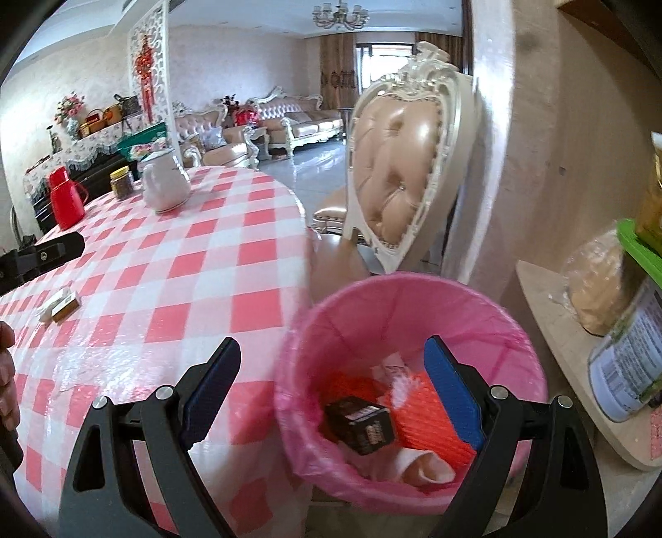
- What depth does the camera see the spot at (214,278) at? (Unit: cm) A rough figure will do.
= 31
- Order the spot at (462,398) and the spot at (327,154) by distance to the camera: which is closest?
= spot at (462,398)
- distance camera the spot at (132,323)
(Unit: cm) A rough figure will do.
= 24
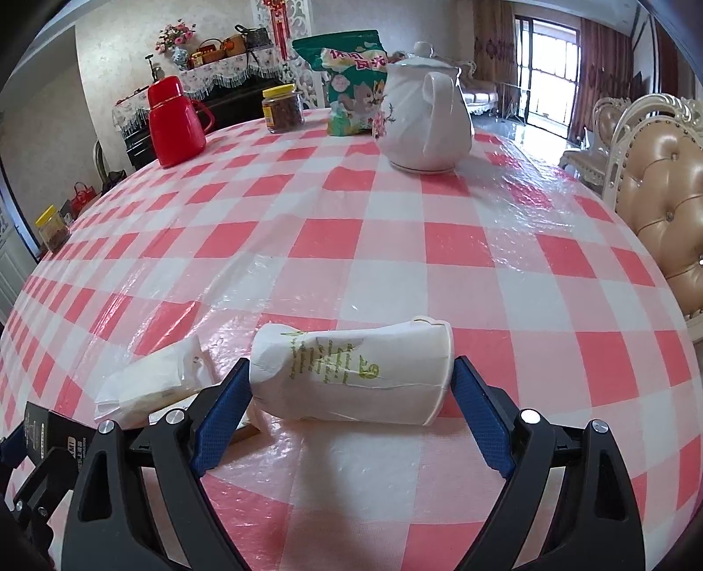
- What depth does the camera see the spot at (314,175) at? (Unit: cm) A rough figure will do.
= 33
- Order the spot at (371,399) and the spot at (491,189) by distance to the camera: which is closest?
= spot at (371,399)
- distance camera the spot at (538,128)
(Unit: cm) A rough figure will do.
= 348
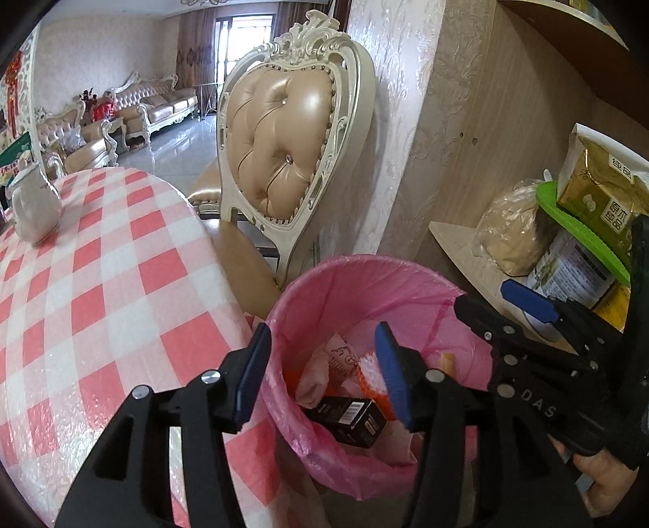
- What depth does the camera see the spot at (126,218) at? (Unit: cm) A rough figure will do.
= 30
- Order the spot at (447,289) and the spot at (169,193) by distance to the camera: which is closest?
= spot at (447,289)
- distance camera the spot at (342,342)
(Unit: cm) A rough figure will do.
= 34
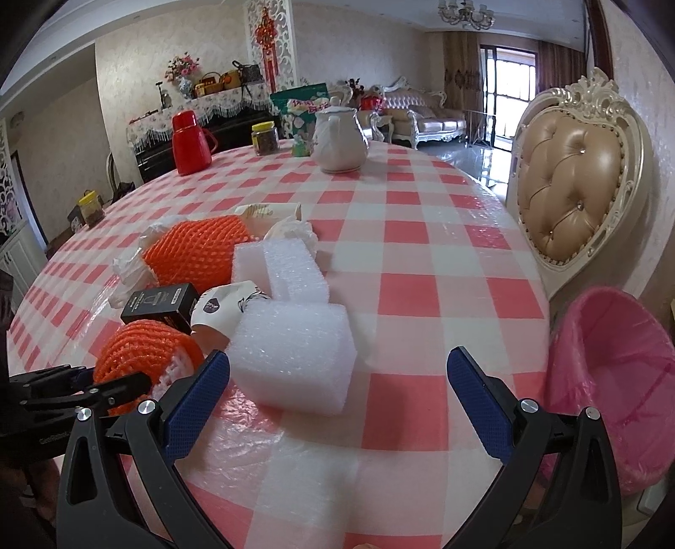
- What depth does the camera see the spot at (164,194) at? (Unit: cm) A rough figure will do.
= 63
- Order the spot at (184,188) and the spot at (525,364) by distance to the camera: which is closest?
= spot at (525,364)
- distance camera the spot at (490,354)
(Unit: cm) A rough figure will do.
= 18
